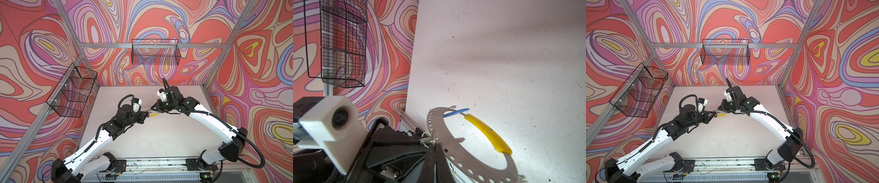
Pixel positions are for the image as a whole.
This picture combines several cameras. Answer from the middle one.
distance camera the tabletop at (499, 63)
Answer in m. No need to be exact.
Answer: 0.29 m
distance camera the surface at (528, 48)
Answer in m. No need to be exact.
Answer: 0.25 m
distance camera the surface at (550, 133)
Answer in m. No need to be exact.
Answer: 0.22 m
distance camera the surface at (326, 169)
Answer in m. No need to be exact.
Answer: 0.14 m
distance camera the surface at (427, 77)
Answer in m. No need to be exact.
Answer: 0.53 m
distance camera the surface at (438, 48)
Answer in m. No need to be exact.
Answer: 0.47 m
